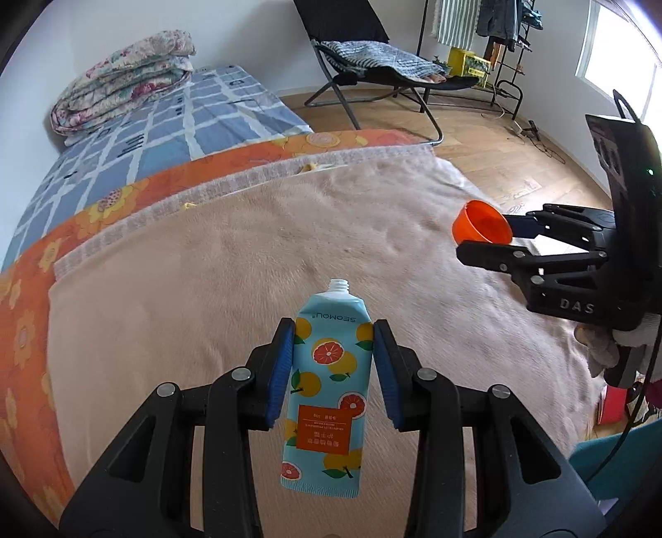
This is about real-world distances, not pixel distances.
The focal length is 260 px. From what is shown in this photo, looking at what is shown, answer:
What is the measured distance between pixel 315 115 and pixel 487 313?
4.374 ft

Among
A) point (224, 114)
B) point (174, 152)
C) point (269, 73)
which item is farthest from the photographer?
point (269, 73)

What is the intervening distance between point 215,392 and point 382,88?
6.890ft

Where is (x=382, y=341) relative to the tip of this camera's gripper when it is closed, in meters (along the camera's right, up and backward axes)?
(0.021, 0.002, 0.031)

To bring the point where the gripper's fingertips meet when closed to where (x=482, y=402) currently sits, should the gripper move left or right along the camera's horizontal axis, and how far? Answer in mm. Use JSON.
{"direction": "right", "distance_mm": 50}

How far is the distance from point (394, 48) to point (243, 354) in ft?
4.747

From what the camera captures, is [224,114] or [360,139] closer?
[360,139]

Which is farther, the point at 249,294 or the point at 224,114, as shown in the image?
the point at 224,114

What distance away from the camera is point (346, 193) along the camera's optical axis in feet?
1.000

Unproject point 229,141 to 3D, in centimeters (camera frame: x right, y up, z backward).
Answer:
(-20.6, 24.2, -44.6)

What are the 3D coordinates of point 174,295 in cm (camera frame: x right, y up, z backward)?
(-14.8, -3.2, -20.6)

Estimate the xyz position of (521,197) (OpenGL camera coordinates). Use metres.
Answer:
(0.913, 0.306, -0.947)

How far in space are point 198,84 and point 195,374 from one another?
47.25 inches

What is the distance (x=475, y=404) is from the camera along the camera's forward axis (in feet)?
0.209

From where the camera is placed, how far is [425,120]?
1.325 meters

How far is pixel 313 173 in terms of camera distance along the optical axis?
0.322 m

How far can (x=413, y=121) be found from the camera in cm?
129.9

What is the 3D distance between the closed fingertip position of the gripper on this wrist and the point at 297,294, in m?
0.095

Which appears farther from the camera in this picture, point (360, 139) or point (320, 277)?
point (360, 139)

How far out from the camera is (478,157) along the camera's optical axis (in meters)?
1.120

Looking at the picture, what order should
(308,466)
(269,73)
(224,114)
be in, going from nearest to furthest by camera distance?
(308,466) < (224,114) < (269,73)

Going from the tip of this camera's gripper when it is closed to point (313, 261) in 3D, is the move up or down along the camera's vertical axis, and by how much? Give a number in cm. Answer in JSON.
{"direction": "up", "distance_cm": 3.5}

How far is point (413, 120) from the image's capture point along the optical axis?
1.307m

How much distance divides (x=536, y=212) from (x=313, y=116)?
4.330ft

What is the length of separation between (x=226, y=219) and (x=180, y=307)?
111 millimetres

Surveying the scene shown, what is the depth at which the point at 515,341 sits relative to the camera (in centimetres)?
20.7

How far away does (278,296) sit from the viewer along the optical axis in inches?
8.56
